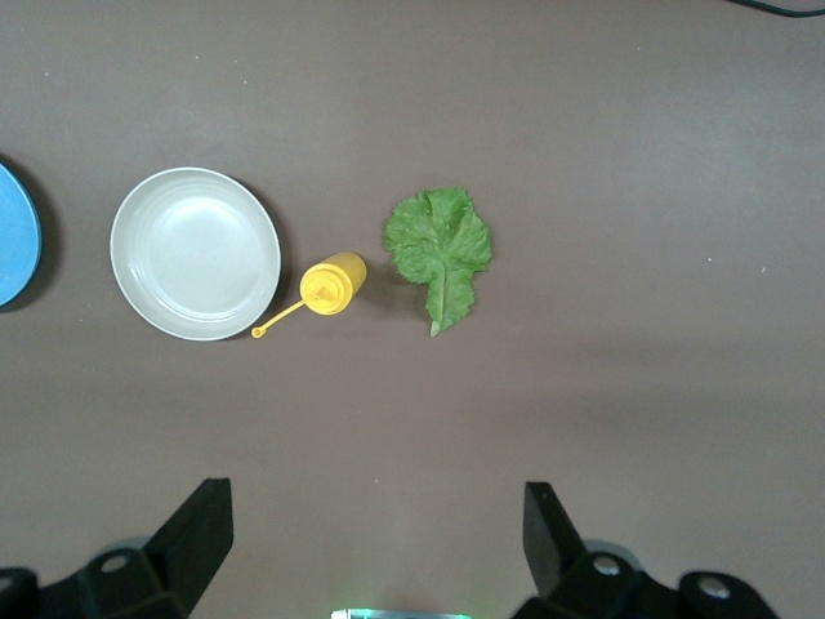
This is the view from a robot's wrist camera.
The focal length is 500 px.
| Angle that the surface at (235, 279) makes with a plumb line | 86° |
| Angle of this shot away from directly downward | 12° |
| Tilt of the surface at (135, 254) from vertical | 66° |
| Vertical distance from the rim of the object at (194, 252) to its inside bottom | 1.8 centimetres |
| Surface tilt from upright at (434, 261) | 80° |
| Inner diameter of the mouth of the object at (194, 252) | 18.4 centimetres |
